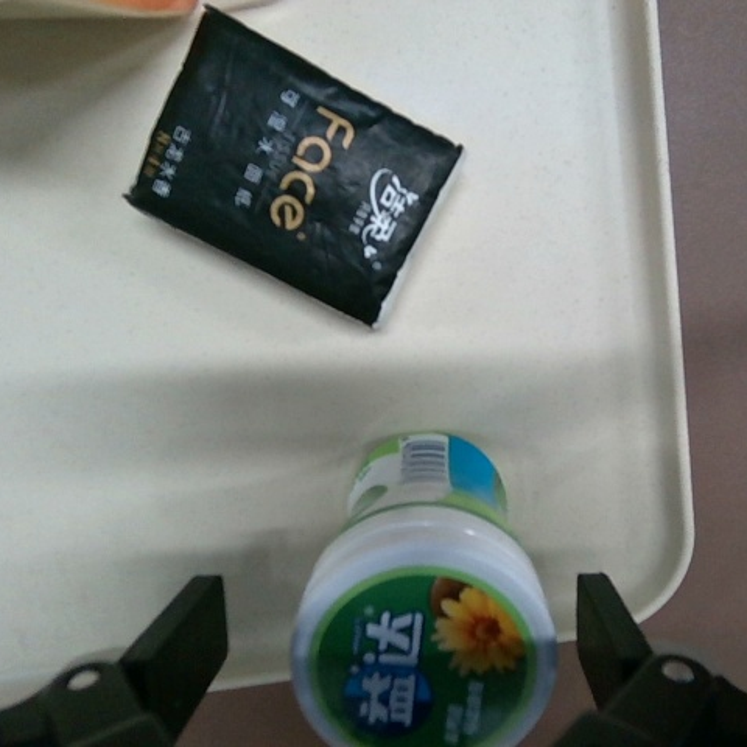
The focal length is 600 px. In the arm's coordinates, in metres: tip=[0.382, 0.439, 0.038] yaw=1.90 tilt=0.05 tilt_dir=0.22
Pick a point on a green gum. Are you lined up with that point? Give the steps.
Green gum: pixel (425, 648)
Spot straight below the gripper: (406, 580)
Offset right in the image ~ 0.006 m
Offset up in the image ~ 0.002 m
Image right, in the arm's axes = (cos(yaw), sin(yaw)) = (cos(1.90), sin(1.90)) = (-0.323, 0.946)
Image up, in the arm's axes = (-sin(yaw), cos(yaw)) = (-0.946, -0.323)
Move = offset right * image right + offset up * image up = 0.006 * (-0.323, 0.946) + 0.002 * (-0.946, -0.323) = (-0.004, 0.005) m
New position = tip + move = (0.382, 0.439) + (-0.004, 0.005) = (0.378, 0.444) m
Distance to move = sqrt((-0.004)**2 + 0.005**2) = 0.006 m
Lined up (within 0.02 m)? 0.006 < 0.02, so yes
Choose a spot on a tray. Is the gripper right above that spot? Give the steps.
Tray: pixel (80, 515)
Spot straight below the gripper: (406, 580)
Offset right in the image ~ -0.113 m
Offset up in the image ~ 0.001 m
Image right, in the arm's axes = (cos(yaw), sin(yaw)) = (cos(1.90), sin(1.90)) = (-0.323, 0.946)
Image up, in the arm's axes = (-sin(yaw), cos(yaw)) = (-0.946, -0.323)
Move = offset right * image right + offset up * image up = -0.113 * (-0.323, 0.946) + 0.001 * (-0.946, -0.323) = (0.036, -0.107) m
New position = tip + move = (0.382, 0.439) + (0.036, -0.107) = (0.418, 0.332) m
Distance to move = sqrt(0.036**2 + (-0.107)**2) = 0.113 m
Lined up (within 0.02 m)? 0.113 >= 0.02, so no
